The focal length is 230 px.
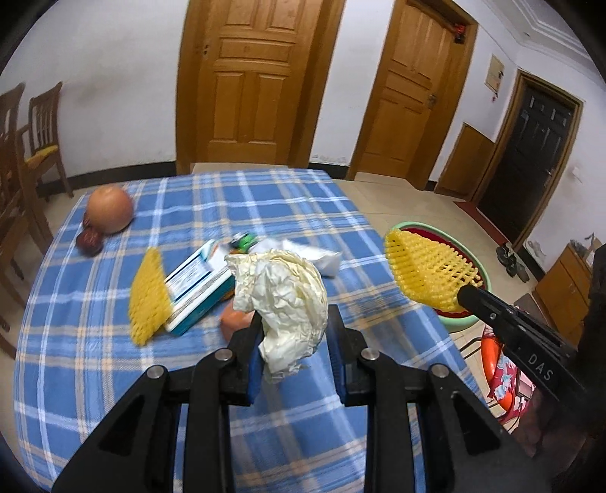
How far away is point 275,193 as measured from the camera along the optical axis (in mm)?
399

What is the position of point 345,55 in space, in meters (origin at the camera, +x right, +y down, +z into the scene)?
(0.306, -1.317, 1.138)

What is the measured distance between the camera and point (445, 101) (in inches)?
61.47

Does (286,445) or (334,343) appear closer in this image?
(334,343)

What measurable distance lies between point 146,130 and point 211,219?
1.457 meters

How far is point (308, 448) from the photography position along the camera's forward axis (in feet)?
0.450

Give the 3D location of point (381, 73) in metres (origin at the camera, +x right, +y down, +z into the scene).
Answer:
(0.598, -1.310, 1.274)

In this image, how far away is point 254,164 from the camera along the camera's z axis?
1.788m

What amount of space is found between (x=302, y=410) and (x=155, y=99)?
1687mm

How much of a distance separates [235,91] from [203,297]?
67.56 inches

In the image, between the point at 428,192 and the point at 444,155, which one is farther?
the point at 428,192

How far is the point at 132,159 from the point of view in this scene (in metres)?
1.255

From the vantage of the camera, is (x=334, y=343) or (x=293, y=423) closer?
(x=334, y=343)

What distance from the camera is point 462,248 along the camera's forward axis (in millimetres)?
425

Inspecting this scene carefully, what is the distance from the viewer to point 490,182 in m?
2.118

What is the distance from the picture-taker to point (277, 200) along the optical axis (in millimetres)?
382

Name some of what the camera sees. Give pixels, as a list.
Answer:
- table (95, 360)

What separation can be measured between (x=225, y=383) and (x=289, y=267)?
62 millimetres
